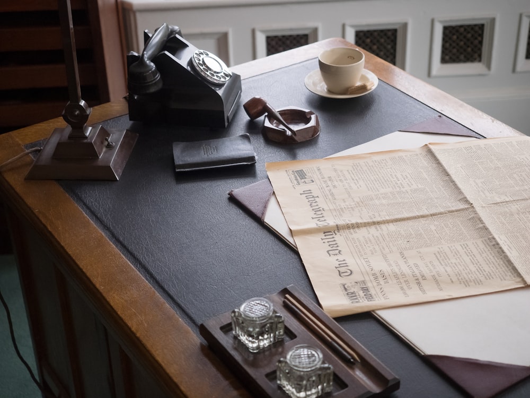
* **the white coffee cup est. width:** 0.10 m
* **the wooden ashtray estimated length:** 0.11 m
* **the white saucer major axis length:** 0.15 m
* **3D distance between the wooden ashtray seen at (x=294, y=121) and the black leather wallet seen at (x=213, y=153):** 0.20 m
